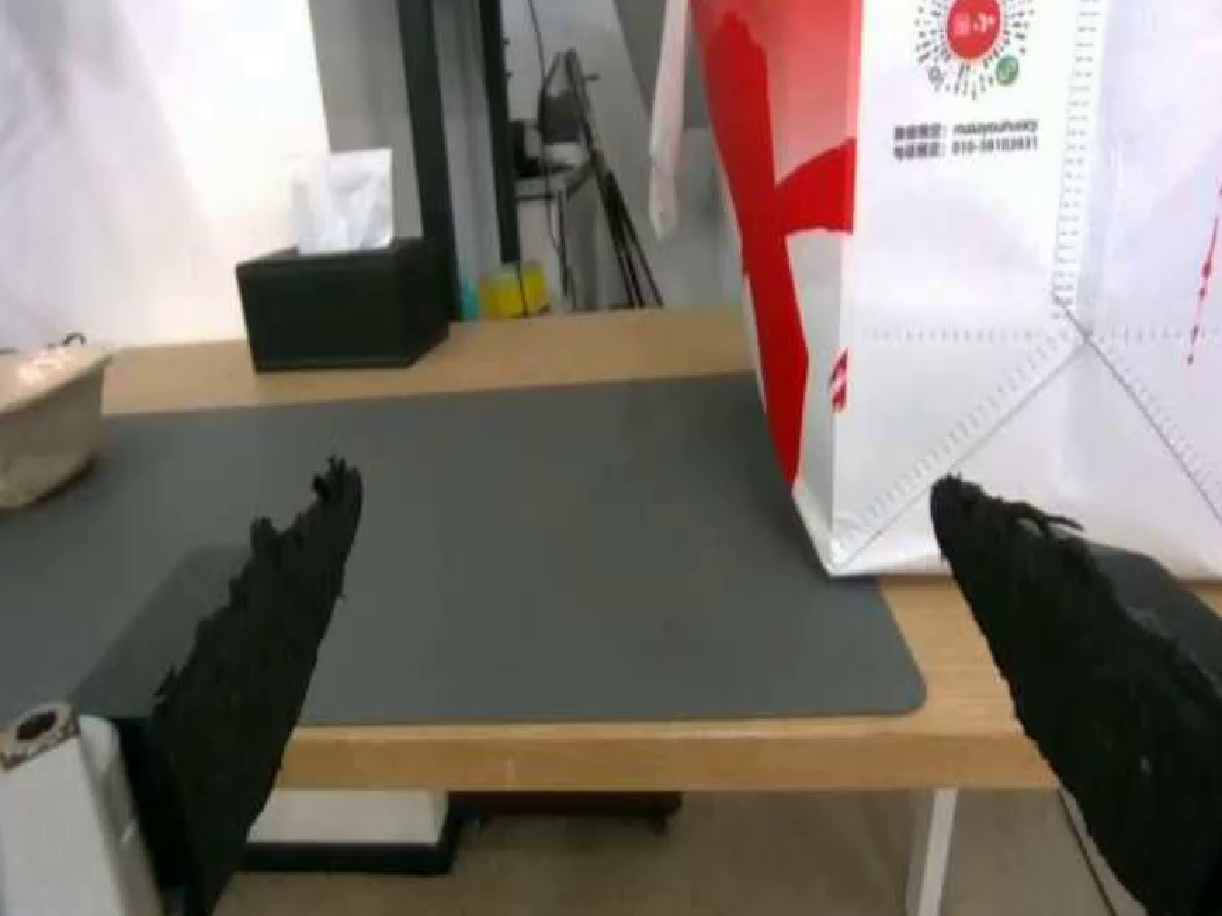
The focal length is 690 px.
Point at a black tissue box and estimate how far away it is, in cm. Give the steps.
Pixel: (356, 308)
Edge pixels: (244, 316), (451, 298)
Span in the image = √((451 − 244)² + (316 − 298)²) = 208 px
Physical span ≈ 23.5 cm
Depth = focal length × physical span ÷ span in the image = 690 × 23.5 ÷ 208 = 78.0 cm
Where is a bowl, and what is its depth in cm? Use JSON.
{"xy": [4, 424], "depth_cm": 48.4}
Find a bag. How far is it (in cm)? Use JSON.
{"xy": [996, 186], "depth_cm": 30.2}
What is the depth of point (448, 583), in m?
0.403
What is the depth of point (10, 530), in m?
0.510
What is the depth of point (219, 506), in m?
0.512
